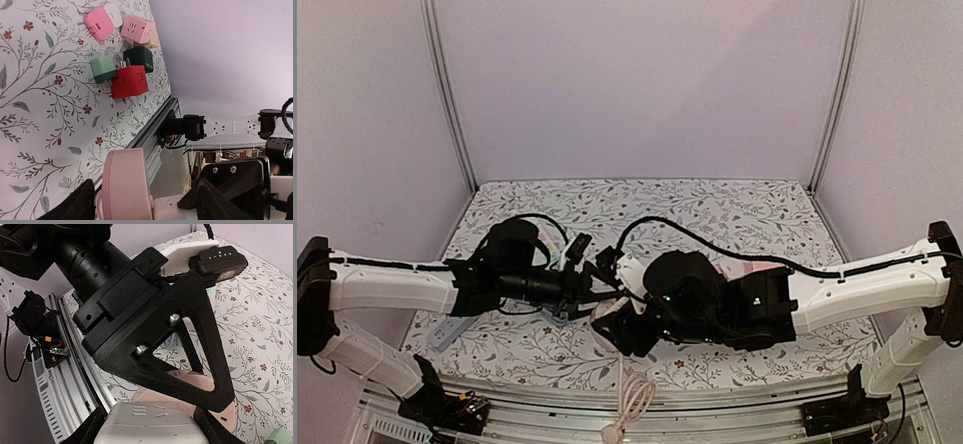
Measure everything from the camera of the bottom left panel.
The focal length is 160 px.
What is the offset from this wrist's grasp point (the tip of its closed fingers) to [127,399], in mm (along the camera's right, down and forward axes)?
(-39, 71, 182)

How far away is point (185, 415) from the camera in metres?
0.085

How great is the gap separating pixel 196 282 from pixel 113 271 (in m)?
0.061

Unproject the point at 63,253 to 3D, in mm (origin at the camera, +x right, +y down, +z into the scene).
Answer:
(-74, -70, 112)

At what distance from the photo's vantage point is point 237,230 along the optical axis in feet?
1.590

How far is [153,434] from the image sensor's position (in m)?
0.061

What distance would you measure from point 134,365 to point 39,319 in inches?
13.56

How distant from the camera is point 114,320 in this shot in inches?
2.87

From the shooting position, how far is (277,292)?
36.5cm

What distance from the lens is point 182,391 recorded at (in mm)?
79

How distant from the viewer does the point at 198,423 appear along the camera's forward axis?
0.082 metres

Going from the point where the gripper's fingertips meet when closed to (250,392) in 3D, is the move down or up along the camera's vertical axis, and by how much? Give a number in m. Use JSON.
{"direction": "down", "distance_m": 0.062}

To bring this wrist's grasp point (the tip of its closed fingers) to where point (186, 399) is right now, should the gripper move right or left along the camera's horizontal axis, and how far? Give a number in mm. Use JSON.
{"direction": "right", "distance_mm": 20}

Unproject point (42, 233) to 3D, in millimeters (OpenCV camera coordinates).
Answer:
(-90, -85, 94)

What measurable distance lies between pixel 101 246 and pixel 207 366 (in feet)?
0.896

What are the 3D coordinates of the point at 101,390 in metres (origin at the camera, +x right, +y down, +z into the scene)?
(-0.092, 0.115, 0.292)

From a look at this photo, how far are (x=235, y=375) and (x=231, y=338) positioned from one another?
0.277ft

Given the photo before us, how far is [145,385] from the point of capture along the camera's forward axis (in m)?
0.076

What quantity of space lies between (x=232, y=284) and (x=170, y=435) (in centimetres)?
46.1

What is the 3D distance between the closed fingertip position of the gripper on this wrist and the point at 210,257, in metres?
0.126

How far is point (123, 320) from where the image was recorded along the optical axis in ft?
0.235

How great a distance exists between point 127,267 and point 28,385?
16.35 inches

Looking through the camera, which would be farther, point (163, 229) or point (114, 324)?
point (163, 229)

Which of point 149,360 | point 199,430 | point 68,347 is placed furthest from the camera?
point 68,347

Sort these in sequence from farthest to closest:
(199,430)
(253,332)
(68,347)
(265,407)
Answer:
(68,347) > (253,332) > (265,407) > (199,430)

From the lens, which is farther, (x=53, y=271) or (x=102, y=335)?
(x=53, y=271)

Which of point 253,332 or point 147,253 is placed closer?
point 147,253
